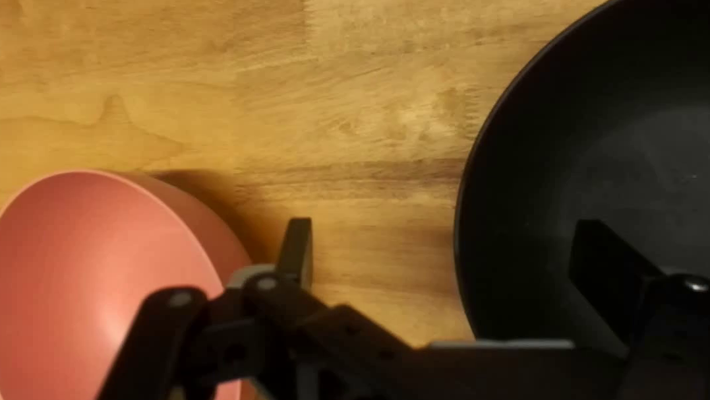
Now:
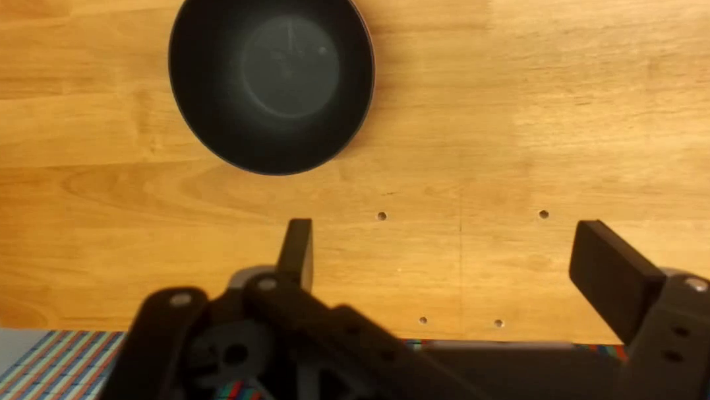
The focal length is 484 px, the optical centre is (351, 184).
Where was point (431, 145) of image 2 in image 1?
out of view
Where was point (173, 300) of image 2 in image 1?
on the gripper
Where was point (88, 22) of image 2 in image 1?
out of view
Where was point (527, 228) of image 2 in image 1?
out of view
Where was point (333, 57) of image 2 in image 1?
hidden
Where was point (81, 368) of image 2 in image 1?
out of view
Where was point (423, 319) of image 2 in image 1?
out of view
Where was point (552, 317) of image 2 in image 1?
out of view
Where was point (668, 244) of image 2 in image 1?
out of view
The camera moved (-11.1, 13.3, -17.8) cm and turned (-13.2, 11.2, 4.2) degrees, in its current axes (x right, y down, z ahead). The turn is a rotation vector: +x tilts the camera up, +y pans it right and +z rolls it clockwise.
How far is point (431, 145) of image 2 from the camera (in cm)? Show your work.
Same point in image 1: out of view, so can't triangulate
Estimated depth: about 47.4 cm
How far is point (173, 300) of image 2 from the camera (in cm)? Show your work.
Same point in image 1: it moves with the camera, so can't triangulate
Estimated depth: about 10.5 cm
